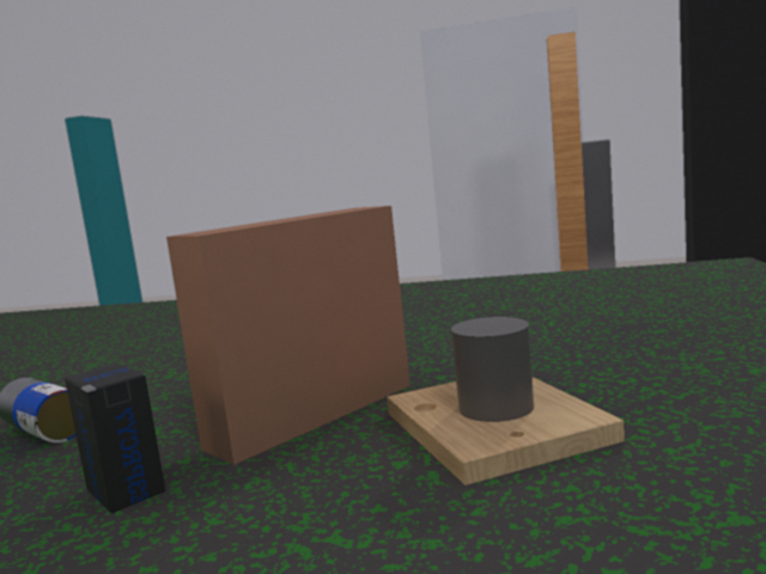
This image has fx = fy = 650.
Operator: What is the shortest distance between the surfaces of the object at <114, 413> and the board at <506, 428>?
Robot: approx. 13.0 cm
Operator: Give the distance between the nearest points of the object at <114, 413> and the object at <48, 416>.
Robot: approx. 8.5 cm
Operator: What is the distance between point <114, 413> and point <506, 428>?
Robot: approx. 18.9 cm
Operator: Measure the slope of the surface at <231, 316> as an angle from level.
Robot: approx. 90°
